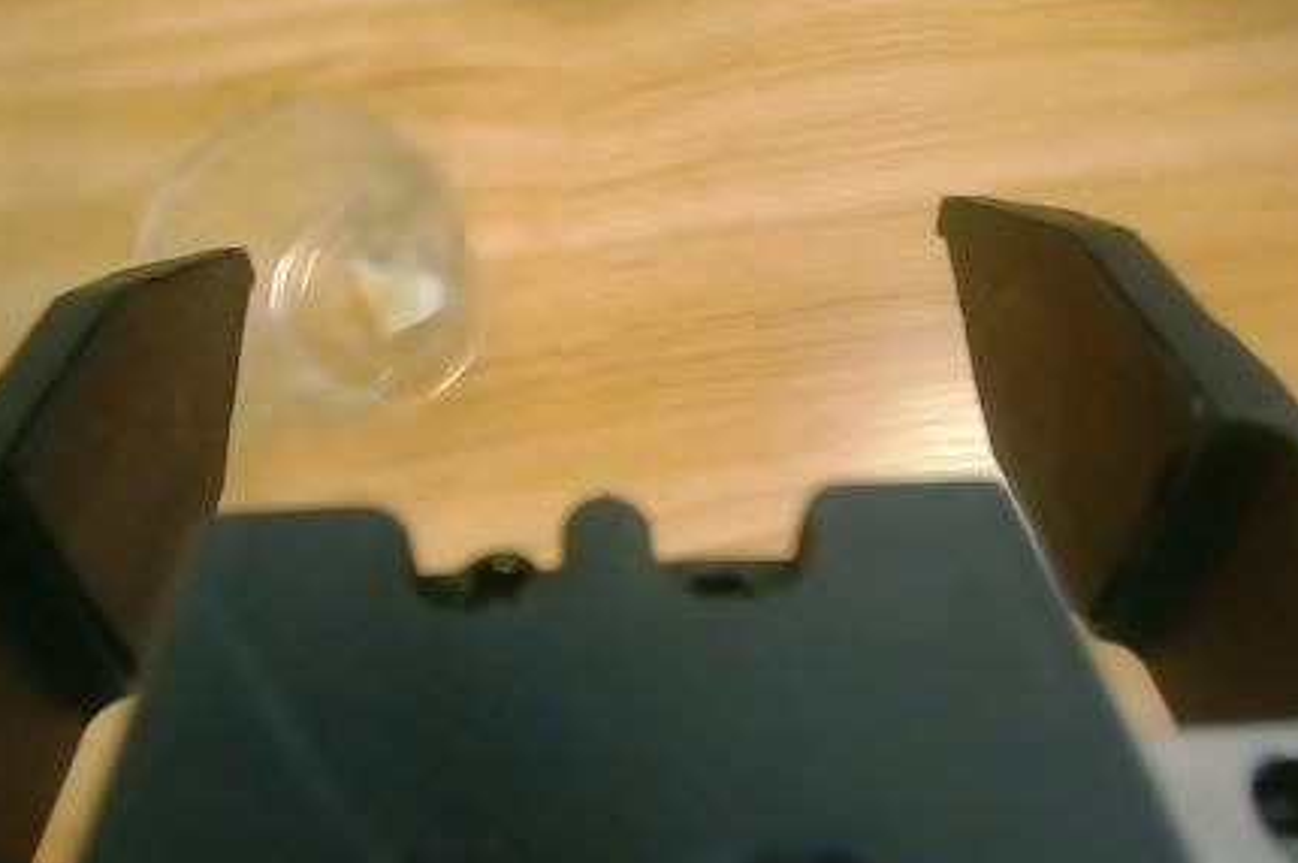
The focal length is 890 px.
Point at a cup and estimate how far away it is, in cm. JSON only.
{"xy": [336, 276], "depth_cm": 28.2}
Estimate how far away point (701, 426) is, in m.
0.28
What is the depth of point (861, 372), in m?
0.28
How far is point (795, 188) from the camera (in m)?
0.29
